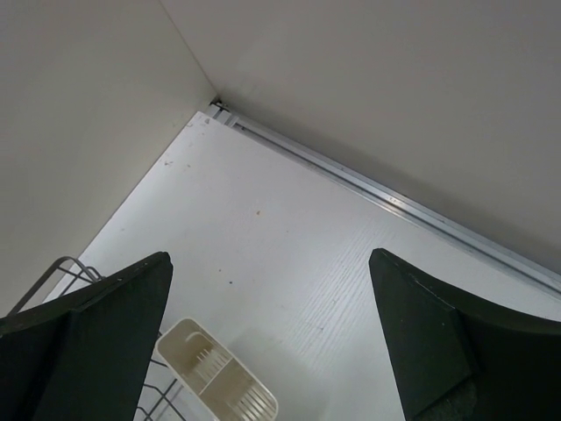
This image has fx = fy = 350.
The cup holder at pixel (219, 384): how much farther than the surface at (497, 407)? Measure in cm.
24.8 cm.
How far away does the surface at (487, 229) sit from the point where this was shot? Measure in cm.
44.5 cm.
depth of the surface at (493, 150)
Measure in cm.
32.4 cm.
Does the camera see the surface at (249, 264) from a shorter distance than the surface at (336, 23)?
Nope.
